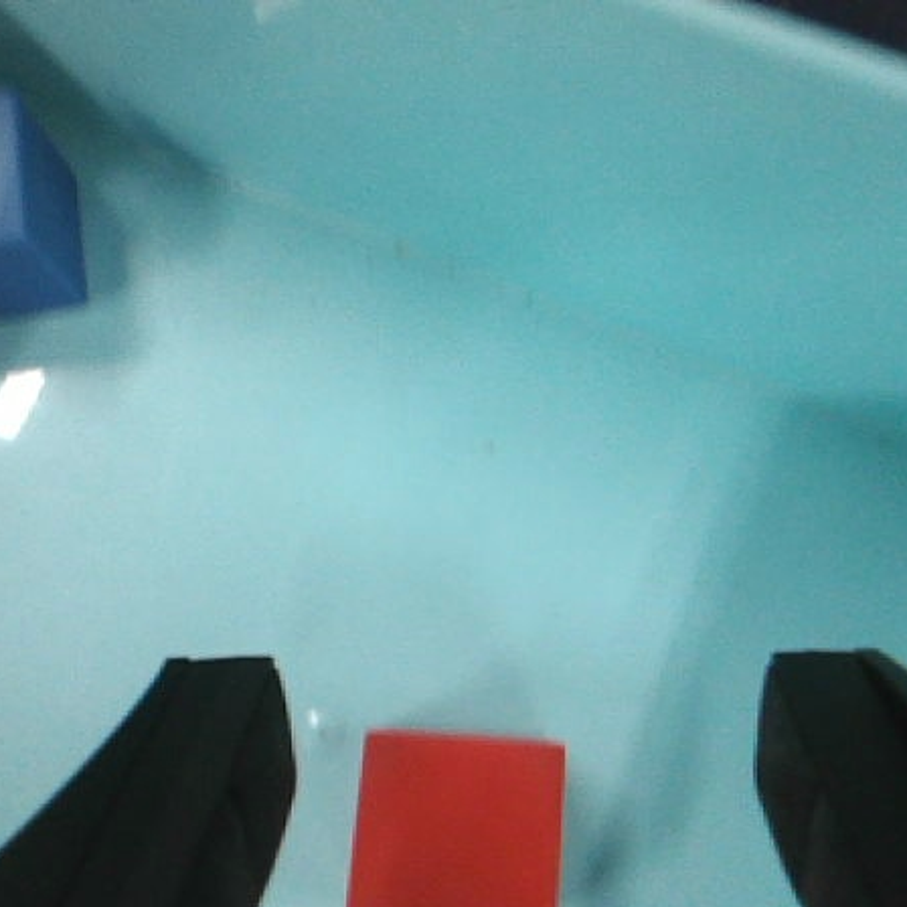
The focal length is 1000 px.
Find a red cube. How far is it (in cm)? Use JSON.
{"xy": [458, 829], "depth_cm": 17.5}
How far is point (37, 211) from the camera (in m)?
0.209
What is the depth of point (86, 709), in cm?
21.1
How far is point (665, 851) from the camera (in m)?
0.210
